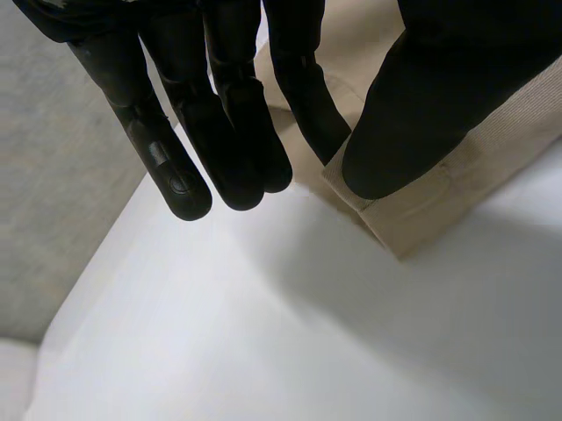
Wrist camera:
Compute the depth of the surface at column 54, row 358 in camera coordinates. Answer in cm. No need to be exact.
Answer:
45
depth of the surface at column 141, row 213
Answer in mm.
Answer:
488
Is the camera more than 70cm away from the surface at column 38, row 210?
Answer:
No.
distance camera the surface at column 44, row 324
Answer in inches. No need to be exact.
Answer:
22
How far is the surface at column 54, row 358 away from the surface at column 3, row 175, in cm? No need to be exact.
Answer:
26
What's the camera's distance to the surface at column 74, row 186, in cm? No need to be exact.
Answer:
53
